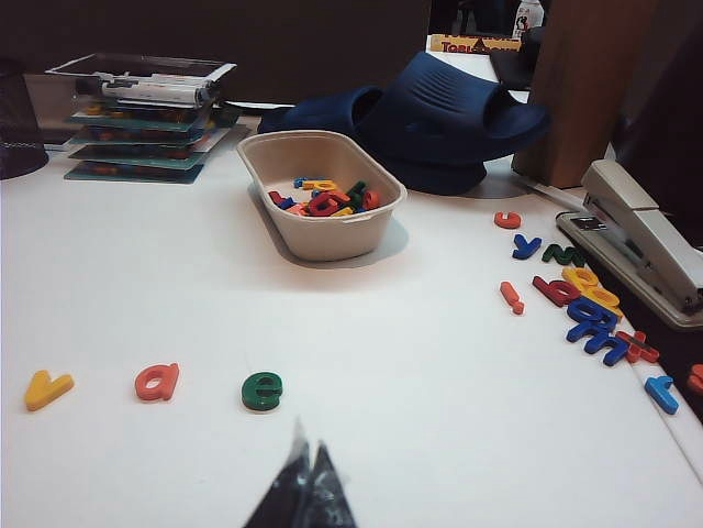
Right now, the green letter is 7.5 in from the gripper tips.
